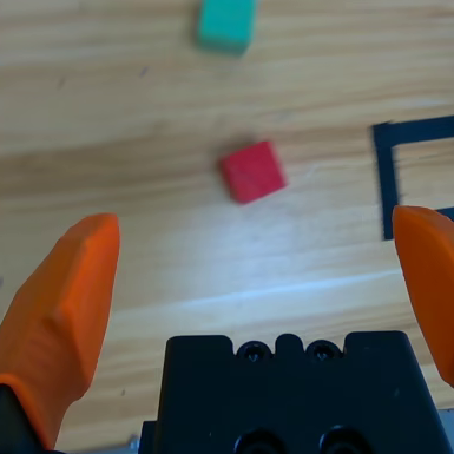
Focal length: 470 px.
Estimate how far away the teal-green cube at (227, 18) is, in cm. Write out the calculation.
Physical size ~ 3.9 cm
Endpoints: (201, 14), (252, 23)
Size in pixels = sqrt((252 - 201)**2 + (23 - 14)**2) = 52 px
Distance = focal length * physical size / size in pixels = 470 * 3.9 / 52 = 35.2 cm
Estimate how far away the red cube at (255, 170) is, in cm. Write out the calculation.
Physical size ~ 4.2 cm
Endpoints: (226, 183), (277, 162)
Size in pixels = sqrt((277 - 226)**2 + (183 - 162)**2) = 55 px
Distance = focal length * physical size / size in pixels = 470 * 4.2 / 55 = 35.9 cm
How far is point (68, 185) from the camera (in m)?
0.377
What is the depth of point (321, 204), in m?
0.403
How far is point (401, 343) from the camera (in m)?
0.079
